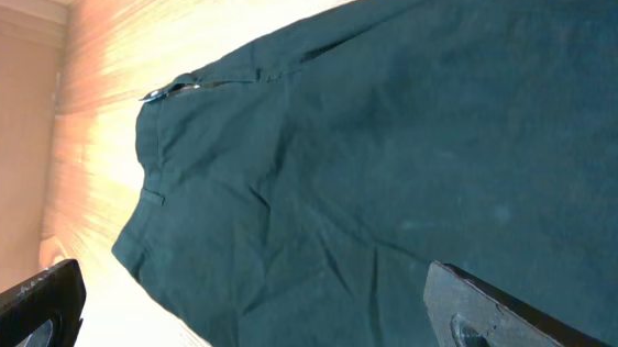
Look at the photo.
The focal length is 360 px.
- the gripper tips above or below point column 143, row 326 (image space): Above.
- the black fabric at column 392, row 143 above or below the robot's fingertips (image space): Above.
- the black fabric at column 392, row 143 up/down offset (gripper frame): 22mm down.
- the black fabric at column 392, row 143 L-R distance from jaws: 83mm to the right.
